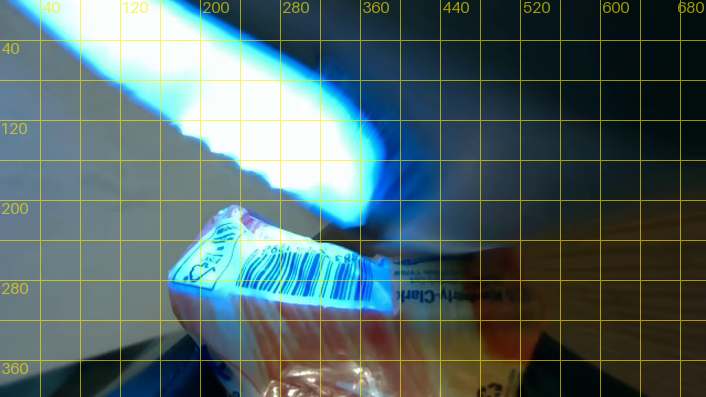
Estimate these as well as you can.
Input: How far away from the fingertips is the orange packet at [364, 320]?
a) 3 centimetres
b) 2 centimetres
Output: a
